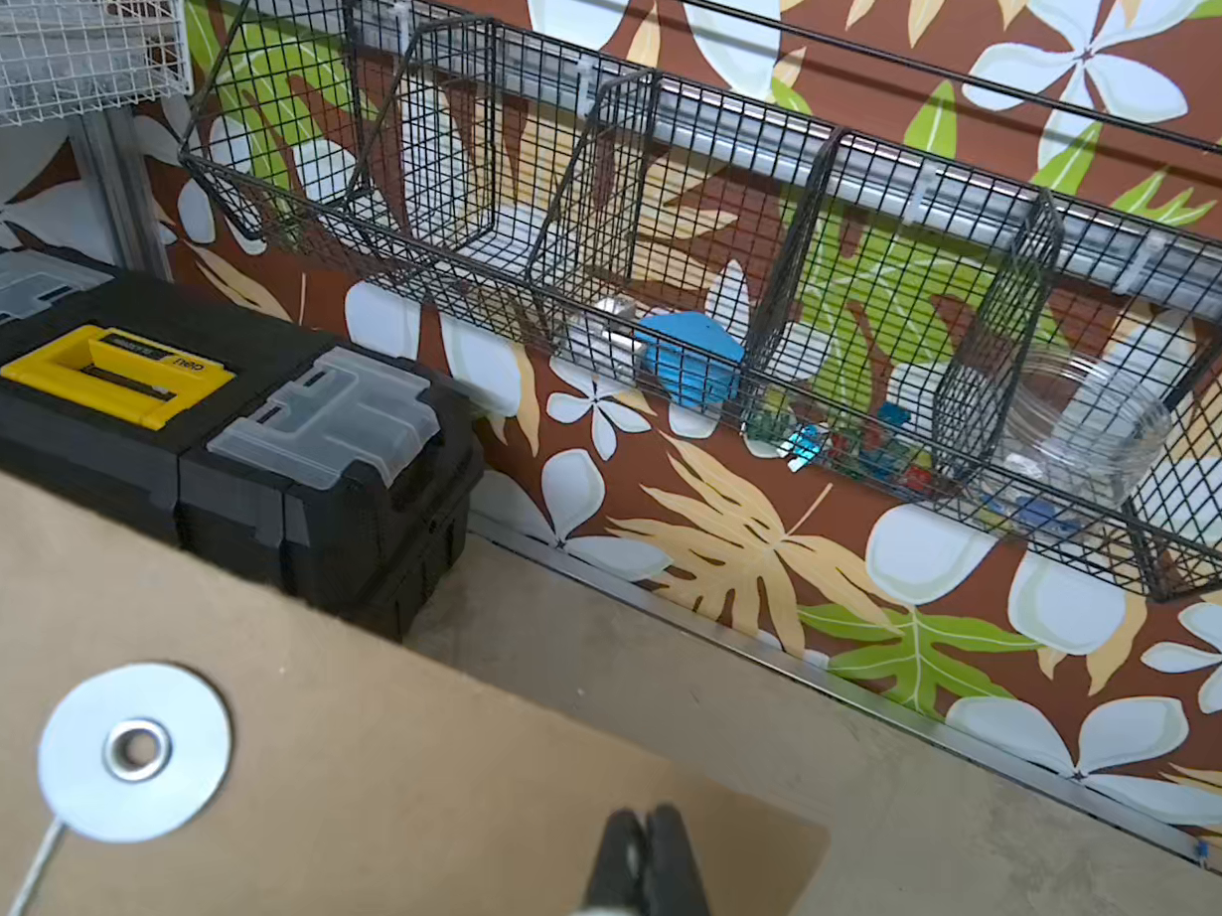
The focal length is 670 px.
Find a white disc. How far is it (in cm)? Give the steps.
Position in the image: (120, 800)
Edge pixels: (135, 665), (135, 840)
Apparent size = 840 - 665 = 175 px
Actual size ≈ 2.4 cm
Depth = focal length * actual size / apparent size = 670 * 2.4 / 175 = 9.2 cm
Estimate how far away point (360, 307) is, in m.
0.614
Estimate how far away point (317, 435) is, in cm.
42.9
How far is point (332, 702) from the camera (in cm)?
10.5
